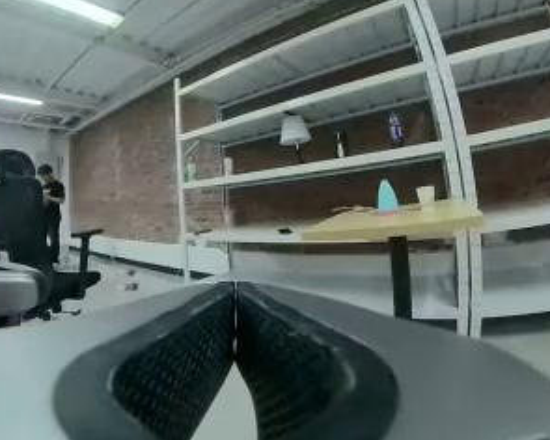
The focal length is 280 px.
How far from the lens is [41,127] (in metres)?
4.357

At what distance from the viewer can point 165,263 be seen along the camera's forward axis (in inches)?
135.56

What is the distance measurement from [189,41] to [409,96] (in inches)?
104.87

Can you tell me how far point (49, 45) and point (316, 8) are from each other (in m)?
3.152

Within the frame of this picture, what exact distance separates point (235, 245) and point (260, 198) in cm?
61.2

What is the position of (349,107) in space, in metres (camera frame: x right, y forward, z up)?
(0.563, 1.930, 0.797)

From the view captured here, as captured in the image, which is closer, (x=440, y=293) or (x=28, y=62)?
(x=440, y=293)

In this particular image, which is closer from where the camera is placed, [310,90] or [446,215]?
[446,215]

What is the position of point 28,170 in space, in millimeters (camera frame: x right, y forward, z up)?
(-1193, 1069, 176)

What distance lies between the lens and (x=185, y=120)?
3.047 meters

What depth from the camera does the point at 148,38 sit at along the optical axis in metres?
2.653

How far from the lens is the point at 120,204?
3.958m

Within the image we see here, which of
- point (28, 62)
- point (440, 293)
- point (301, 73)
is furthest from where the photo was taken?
point (28, 62)

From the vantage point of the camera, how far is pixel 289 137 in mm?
1826

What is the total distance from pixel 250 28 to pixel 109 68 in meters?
2.303

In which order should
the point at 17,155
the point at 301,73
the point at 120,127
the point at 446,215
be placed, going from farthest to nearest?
the point at 120,127, the point at 301,73, the point at 17,155, the point at 446,215

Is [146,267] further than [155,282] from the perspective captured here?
Yes

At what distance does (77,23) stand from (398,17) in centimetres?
303.3

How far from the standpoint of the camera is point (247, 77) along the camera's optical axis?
2039 millimetres

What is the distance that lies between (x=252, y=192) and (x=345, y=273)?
3.605ft

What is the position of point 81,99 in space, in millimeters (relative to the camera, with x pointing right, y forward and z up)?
(-3299, 3805, 1905)

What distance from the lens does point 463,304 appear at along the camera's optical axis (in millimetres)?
1325

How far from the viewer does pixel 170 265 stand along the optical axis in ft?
11.119
